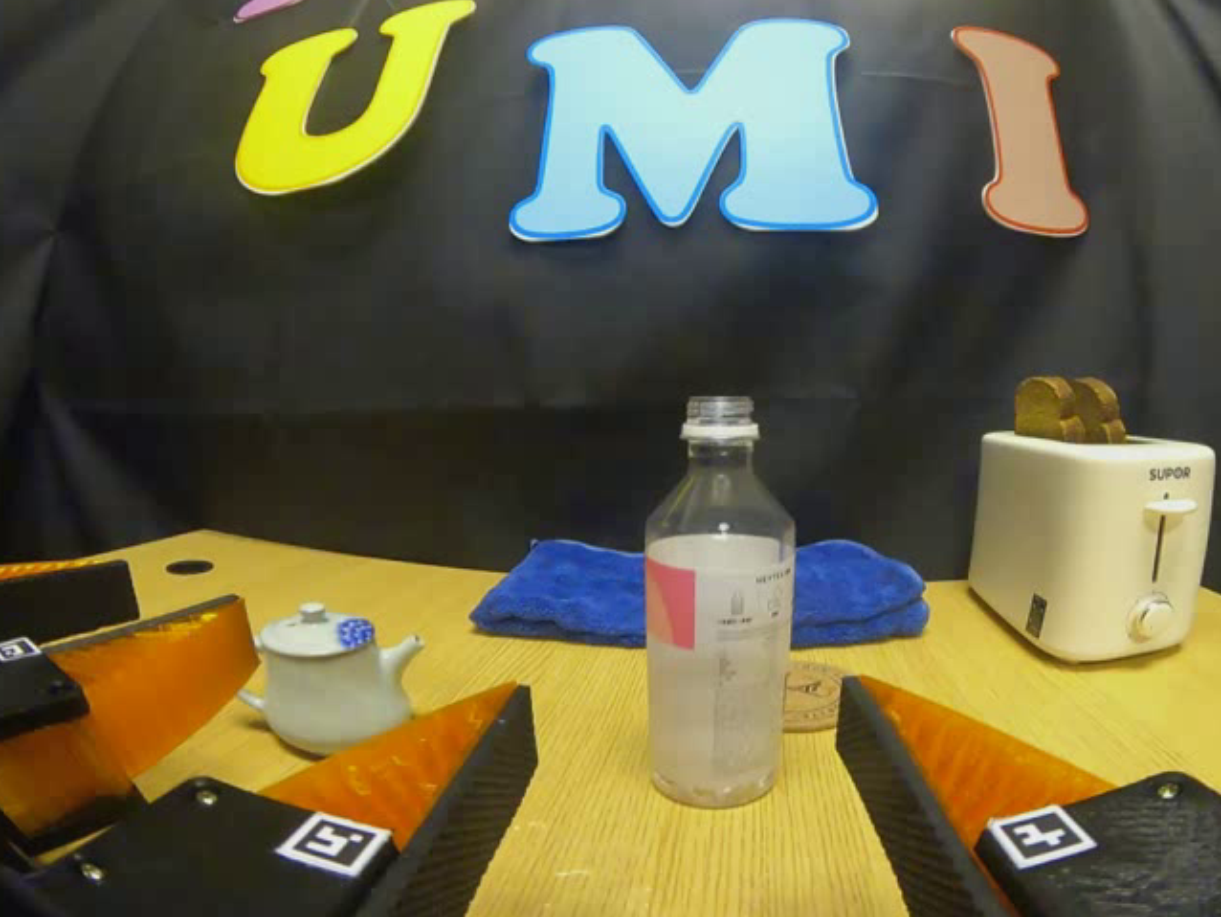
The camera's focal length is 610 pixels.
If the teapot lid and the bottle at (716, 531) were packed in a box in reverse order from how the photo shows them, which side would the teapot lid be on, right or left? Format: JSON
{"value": "right"}
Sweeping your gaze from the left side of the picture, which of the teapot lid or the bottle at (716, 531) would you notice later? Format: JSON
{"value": "the bottle"}
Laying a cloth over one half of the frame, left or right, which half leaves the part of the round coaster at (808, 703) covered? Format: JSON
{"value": "right"}
